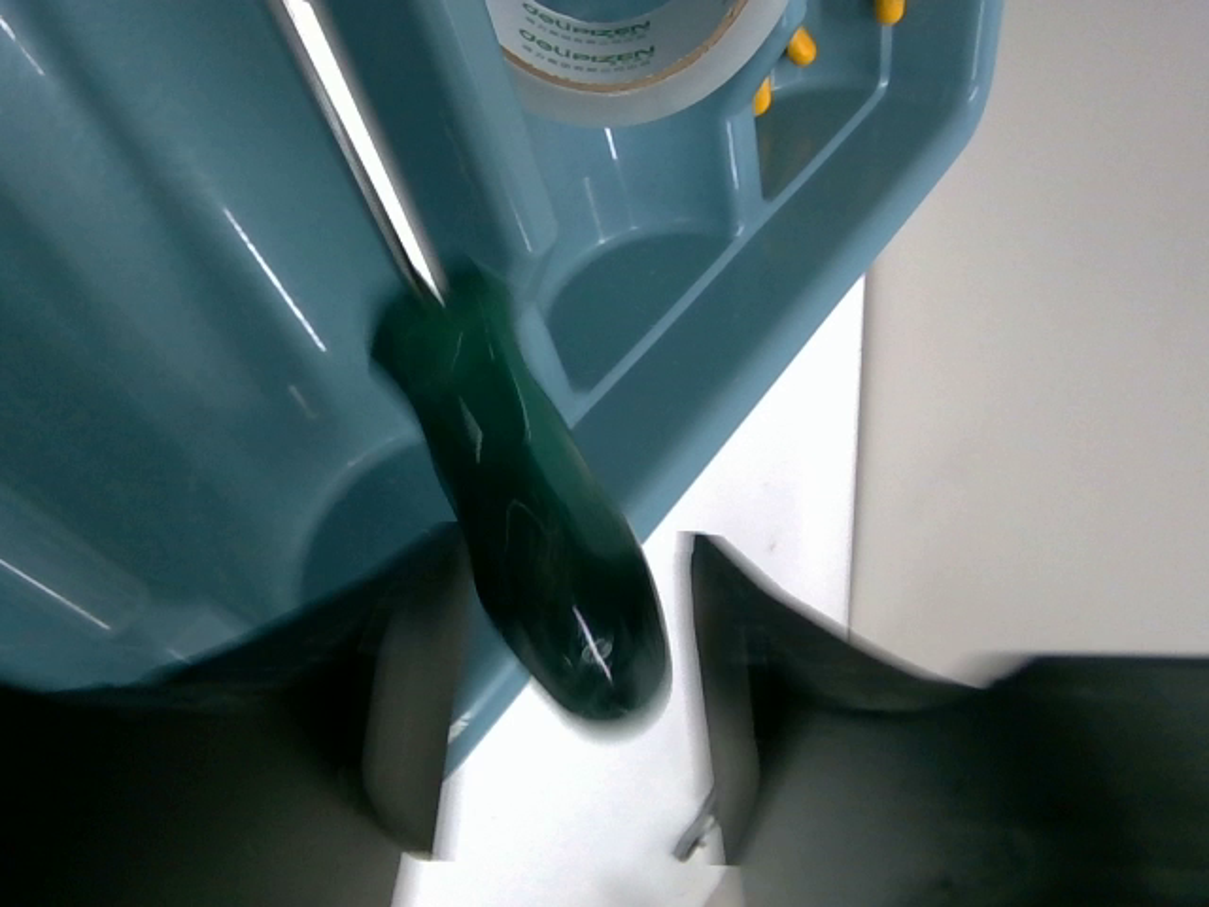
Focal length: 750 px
(1) How wide does the hand have to open to take the green screwdriver handle in inches?
Solution: 1.0 in
(2) How long is the green screwdriver handle, measured along its longest visible side in inches?
Solution: 3.1 in
(3) Is the green screwdriver handle nearer the camera than the tray, or is it the reverse?
Solution: The green screwdriver handle
(4) What is the true 3D distance from the green screwdriver handle at [539, 548] to the tray at [170, 341] in inches?
Solution: 5.0 in
